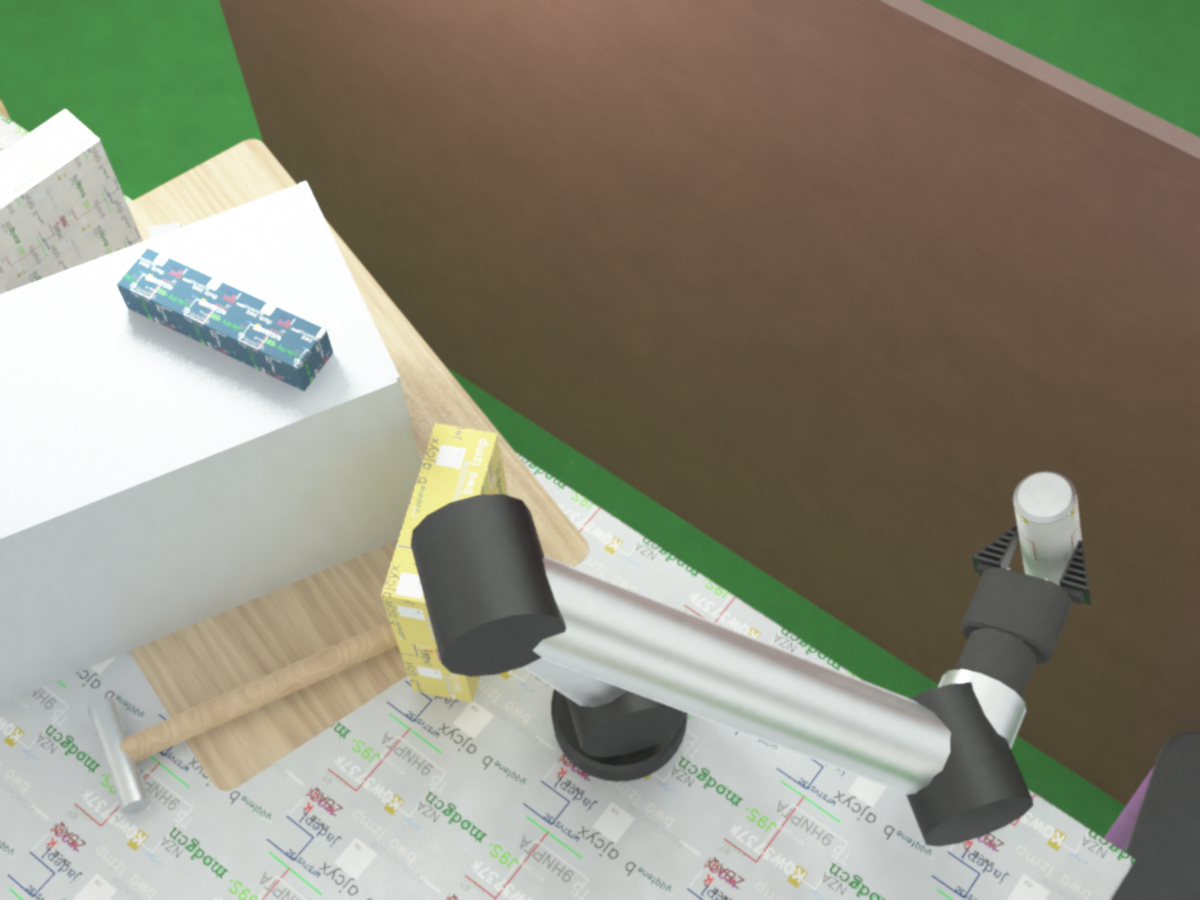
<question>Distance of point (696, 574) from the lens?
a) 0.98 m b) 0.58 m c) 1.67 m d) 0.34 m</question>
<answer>c)</answer>
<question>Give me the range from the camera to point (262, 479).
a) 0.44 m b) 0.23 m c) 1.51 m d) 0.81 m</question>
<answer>c)</answer>
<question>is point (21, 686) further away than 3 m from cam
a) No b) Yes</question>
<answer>a)</answer>
